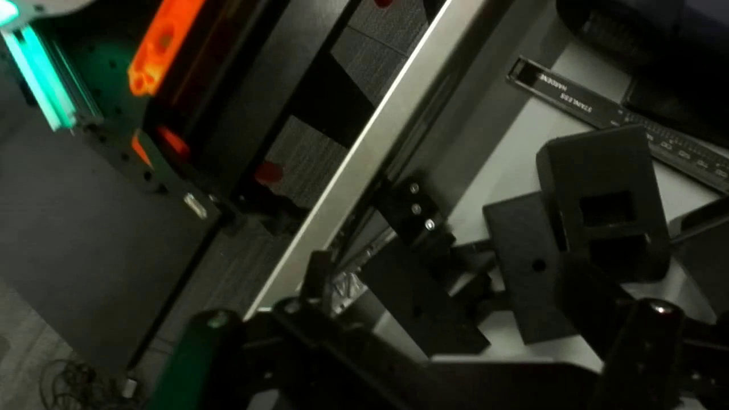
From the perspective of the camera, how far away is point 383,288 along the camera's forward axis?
22.8 cm

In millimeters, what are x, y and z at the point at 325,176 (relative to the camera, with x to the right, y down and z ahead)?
(-111, -83, 1132)

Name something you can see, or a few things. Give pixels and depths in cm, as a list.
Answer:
- block (526, 285): 21.9 cm
- long slab (424, 299): 22.6 cm

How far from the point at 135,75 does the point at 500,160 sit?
0.822 ft

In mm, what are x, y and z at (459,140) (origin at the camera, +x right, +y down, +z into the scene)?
(59, -42, 266)

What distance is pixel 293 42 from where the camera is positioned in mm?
292

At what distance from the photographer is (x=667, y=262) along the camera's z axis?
0.658 ft

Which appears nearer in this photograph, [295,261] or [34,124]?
[295,261]

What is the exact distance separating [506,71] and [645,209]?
0.375 ft

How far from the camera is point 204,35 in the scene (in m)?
0.280

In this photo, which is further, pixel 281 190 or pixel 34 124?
pixel 281 190

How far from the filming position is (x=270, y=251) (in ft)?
3.845

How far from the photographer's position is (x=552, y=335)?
0.705 feet

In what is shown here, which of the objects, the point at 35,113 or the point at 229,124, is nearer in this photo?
the point at 229,124

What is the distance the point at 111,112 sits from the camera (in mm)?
315

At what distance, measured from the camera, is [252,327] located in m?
0.108

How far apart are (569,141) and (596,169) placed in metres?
0.019

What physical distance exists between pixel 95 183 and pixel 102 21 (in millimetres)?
125
